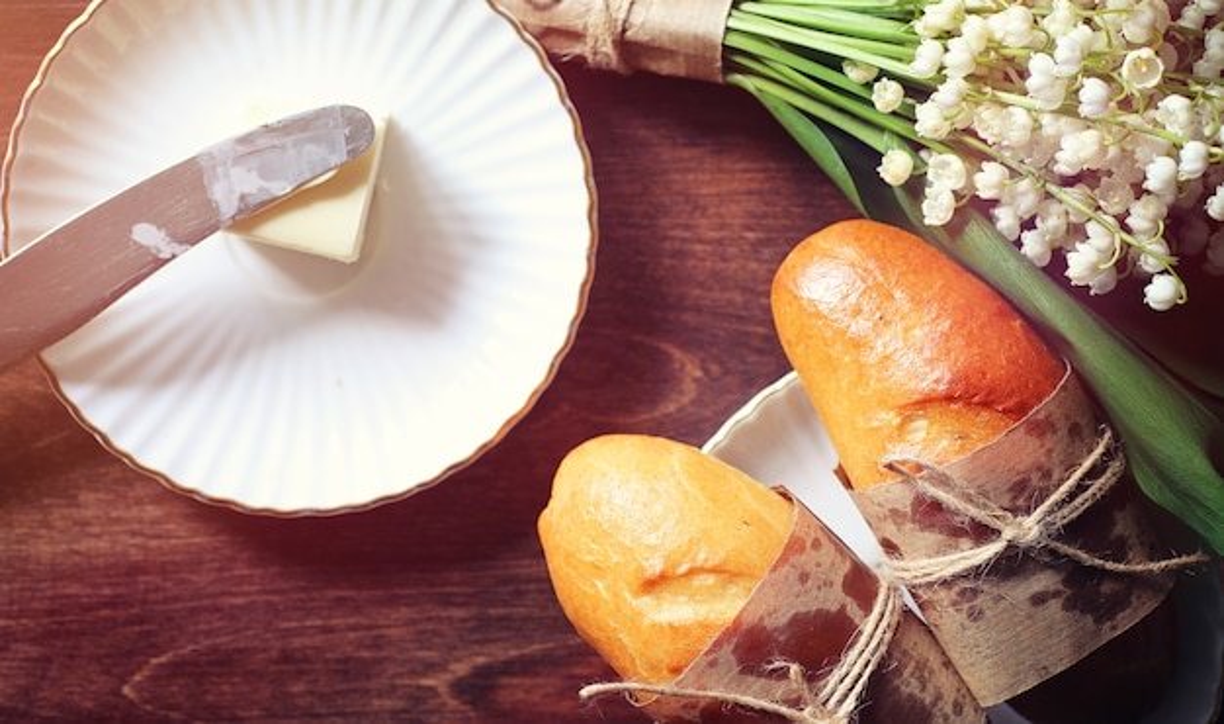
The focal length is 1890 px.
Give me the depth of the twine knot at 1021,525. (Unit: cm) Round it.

51 centimeters

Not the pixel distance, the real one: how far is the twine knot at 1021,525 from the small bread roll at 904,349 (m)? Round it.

0.06 meters

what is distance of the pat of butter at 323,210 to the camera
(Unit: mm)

534 millimeters

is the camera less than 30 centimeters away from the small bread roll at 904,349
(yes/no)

no

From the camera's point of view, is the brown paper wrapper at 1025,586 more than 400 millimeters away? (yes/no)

yes

